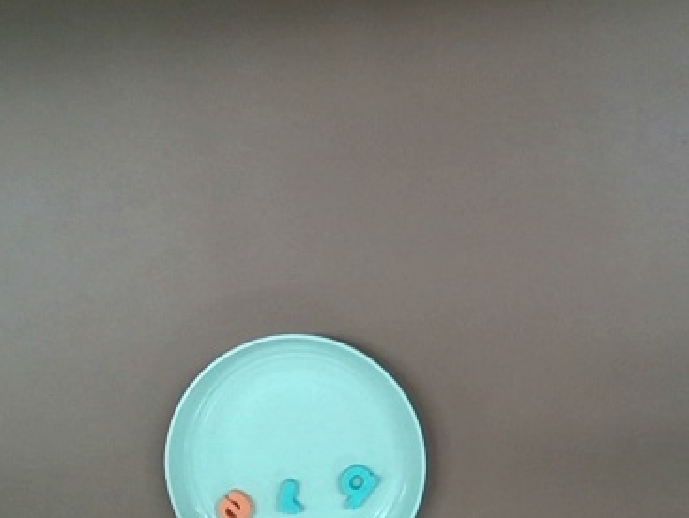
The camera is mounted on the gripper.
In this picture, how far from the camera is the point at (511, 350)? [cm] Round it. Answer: It's 56 cm away.
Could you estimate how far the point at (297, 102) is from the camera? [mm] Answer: 575 mm or so.
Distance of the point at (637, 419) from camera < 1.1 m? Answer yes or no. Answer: Yes
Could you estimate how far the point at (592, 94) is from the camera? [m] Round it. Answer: I'd say 0.56 m.
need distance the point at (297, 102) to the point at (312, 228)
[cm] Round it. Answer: Roughly 10 cm.
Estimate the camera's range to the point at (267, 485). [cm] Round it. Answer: Roughly 57 cm.
